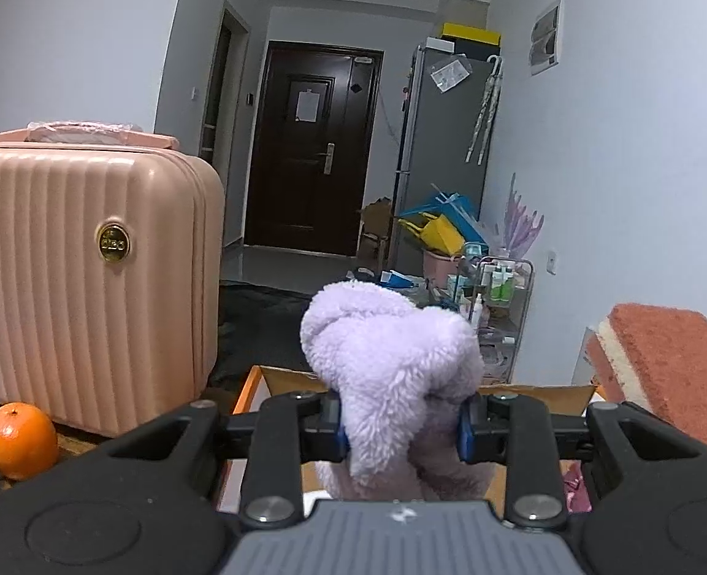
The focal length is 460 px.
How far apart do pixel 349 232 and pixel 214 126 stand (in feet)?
5.850

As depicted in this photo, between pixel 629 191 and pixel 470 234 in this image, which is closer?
pixel 629 191

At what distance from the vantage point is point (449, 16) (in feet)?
10.437

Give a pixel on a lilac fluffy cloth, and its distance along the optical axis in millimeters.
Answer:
(393, 362), 106 millimeters

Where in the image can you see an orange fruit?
(20, 440)

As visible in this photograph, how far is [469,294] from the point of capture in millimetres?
2071

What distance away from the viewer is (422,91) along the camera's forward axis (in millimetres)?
2679

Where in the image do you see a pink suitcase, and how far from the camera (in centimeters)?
(71, 283), 29.4 centimeters

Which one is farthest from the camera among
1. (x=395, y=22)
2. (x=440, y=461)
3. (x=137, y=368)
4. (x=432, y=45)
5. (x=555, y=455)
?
(x=395, y=22)

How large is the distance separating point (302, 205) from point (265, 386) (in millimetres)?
4397

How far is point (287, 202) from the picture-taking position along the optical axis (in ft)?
15.220

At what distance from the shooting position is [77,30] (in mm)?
2110

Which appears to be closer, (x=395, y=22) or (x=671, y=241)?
(x=671, y=241)

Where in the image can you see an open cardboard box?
[279, 384]

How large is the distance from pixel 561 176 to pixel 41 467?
1.871 metres

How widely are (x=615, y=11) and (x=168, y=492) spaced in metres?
1.777

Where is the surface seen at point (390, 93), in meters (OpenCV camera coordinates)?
(0.345, -1.939, 4.312)

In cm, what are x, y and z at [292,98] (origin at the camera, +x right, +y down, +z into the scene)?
(-64.8, -189.2, 435.1)

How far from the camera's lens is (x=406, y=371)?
10.4 centimetres

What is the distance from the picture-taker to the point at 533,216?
6.373 feet

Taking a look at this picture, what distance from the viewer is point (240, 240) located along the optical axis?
4.733m
